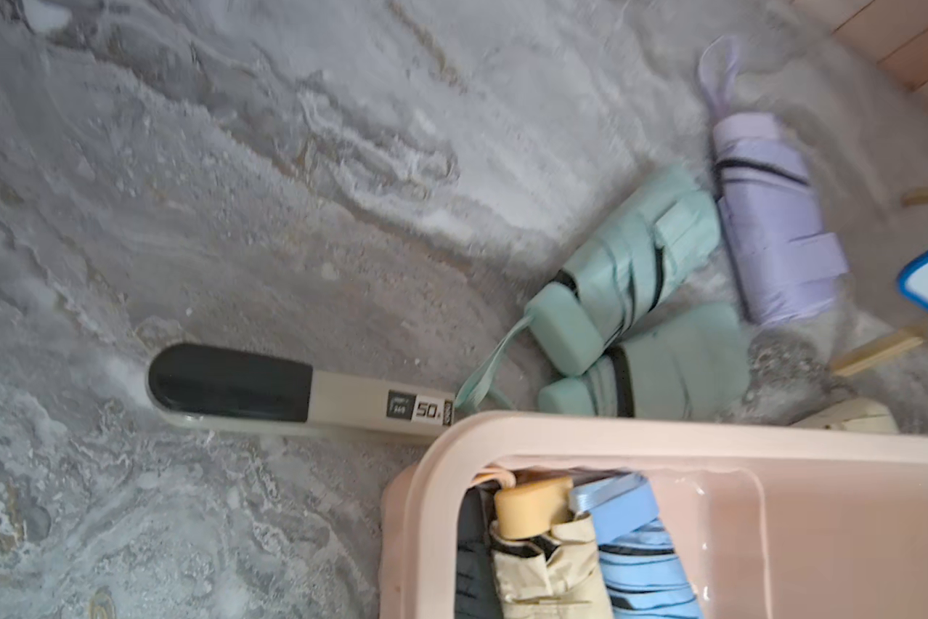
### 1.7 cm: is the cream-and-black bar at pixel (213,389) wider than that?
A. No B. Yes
B.

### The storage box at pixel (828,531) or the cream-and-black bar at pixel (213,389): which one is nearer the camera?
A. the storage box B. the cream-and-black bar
B.

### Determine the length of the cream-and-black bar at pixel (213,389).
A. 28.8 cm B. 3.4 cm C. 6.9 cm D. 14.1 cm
D.

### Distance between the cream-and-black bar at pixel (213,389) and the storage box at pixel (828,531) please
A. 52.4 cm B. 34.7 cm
B.

